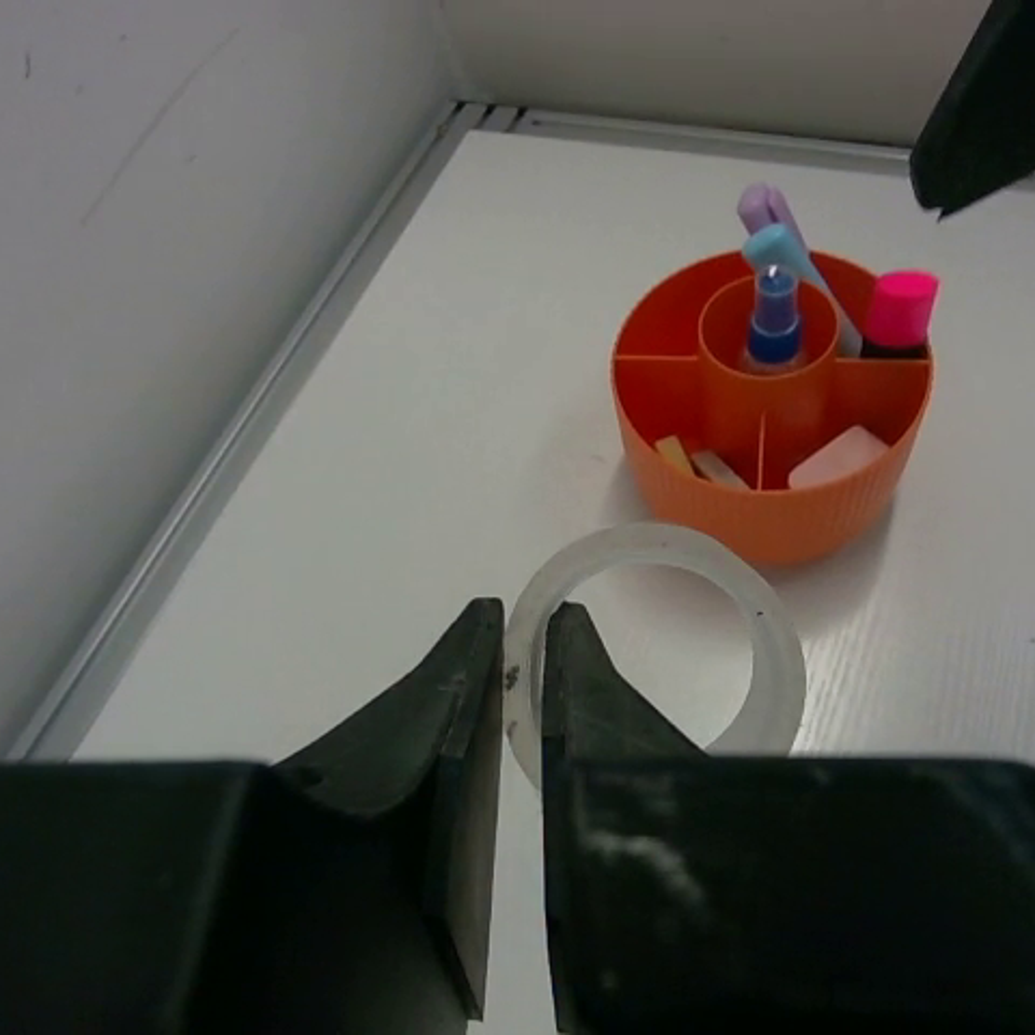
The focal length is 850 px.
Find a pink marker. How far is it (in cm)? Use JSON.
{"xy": [904, 296], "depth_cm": 35.4}
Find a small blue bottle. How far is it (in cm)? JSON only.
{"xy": [775, 328], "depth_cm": 34.9}
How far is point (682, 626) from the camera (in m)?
0.439
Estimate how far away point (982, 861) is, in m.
0.032
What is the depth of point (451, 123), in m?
0.719
